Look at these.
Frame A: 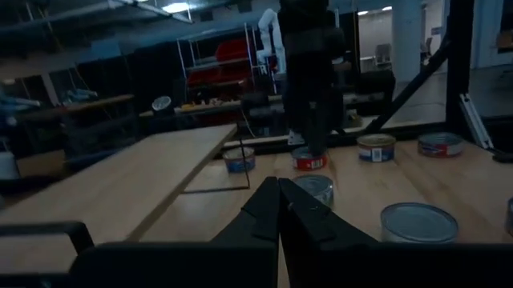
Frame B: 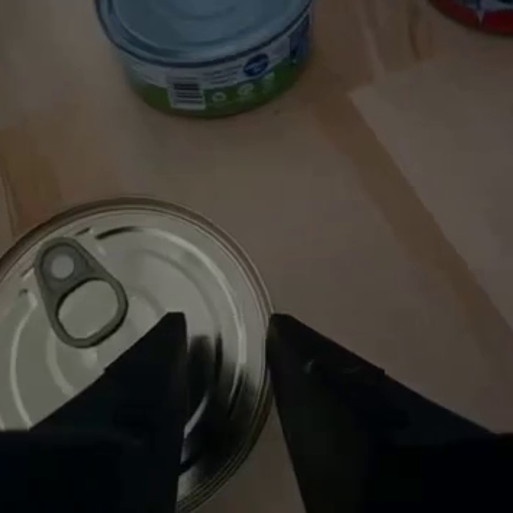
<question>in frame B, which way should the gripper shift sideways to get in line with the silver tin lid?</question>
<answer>Left</answer>
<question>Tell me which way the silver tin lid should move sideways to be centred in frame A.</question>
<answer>Left</answer>
